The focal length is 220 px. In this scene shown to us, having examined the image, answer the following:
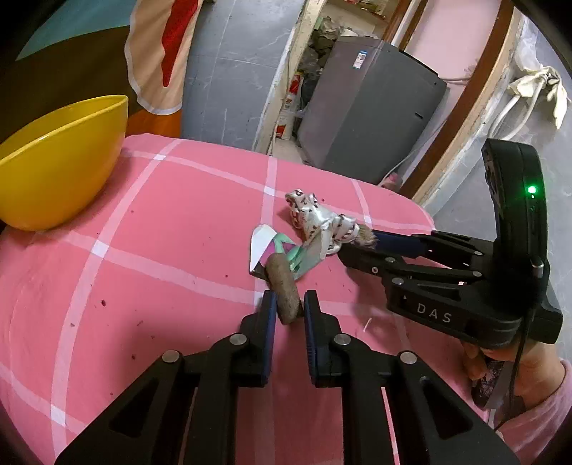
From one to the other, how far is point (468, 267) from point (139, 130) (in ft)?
1.485

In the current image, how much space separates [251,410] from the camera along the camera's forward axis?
0.080 metres

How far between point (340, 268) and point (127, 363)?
0.498 feet

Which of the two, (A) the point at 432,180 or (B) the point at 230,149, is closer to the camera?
(B) the point at 230,149

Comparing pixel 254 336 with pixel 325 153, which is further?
pixel 325 153

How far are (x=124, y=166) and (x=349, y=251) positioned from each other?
7.90 inches

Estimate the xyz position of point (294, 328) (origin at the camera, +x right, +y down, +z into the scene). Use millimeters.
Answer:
(4, 50, 118)

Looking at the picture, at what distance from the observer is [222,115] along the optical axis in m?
0.495

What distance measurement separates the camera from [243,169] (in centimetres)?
19.7

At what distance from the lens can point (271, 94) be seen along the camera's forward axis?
1.550 feet

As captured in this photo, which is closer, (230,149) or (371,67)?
(230,149)

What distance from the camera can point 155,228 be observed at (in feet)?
0.400

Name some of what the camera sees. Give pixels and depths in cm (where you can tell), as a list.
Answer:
- yellow bowl (60,161)
- folded packet (271,246): 14.6 cm
- pink checked tabletop (161,250): 11.5 cm
- brown stub (282,286): 12.4 cm

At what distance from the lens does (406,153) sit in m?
1.035

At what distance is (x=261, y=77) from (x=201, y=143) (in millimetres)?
373

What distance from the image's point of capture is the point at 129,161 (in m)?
0.146

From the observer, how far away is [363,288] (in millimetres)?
155

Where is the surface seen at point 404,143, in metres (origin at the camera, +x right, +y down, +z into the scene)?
(0.640, -0.529, 0.984)
